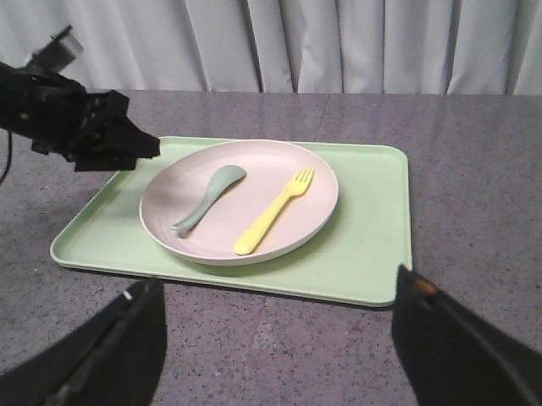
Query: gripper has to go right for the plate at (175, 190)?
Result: nope
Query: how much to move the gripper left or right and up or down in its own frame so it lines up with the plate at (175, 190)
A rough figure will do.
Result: left by 12 cm, then down by 11 cm
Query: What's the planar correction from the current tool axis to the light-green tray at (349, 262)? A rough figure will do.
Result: right by 7 cm, then down by 14 cm
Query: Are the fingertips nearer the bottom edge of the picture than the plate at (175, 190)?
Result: yep
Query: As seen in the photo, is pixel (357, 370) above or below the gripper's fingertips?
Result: below
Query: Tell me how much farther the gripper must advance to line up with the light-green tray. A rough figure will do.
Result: around 26 cm
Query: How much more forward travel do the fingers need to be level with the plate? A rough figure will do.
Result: around 39 cm
